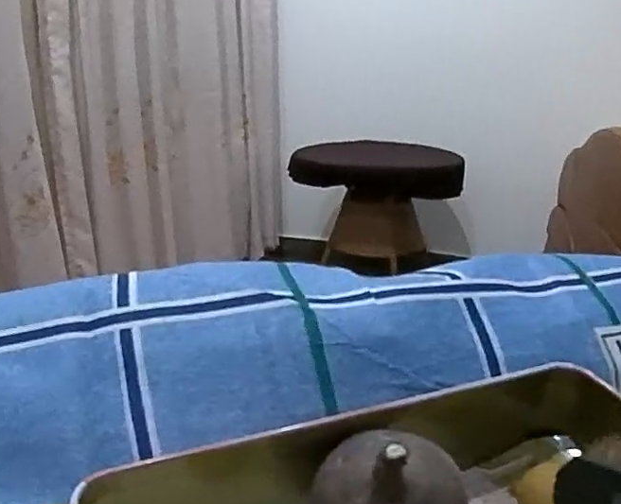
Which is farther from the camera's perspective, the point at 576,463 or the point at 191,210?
the point at 191,210

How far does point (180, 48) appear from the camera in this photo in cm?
180.8

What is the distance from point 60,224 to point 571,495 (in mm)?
1374

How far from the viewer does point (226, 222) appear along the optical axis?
2138 millimetres

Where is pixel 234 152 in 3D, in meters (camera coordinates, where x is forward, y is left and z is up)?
(2.135, 0.278, 0.378)

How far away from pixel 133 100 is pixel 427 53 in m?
1.24

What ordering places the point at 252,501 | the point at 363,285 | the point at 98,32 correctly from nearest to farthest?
1. the point at 252,501
2. the point at 363,285
3. the point at 98,32

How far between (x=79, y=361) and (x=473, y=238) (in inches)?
93.35

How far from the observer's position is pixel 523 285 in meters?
0.27

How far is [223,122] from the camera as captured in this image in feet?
6.67

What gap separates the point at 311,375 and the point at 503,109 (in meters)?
2.25

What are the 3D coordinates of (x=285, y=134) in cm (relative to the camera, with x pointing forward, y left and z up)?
(251.3, 10.8, 52.1)

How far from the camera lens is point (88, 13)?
1335 millimetres

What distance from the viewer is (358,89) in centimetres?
238.7

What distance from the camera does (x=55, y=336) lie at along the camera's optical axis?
231mm

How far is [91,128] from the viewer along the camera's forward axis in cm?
139.7

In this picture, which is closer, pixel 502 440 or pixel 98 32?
pixel 502 440

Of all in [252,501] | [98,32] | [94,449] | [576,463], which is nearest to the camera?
[576,463]

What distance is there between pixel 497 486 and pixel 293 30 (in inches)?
94.68

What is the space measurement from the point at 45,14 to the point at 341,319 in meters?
1.27

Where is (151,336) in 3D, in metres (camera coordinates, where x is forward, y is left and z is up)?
(0.233, 0.066, -0.033)

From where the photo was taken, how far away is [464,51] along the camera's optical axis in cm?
221.5

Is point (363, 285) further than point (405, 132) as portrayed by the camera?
No
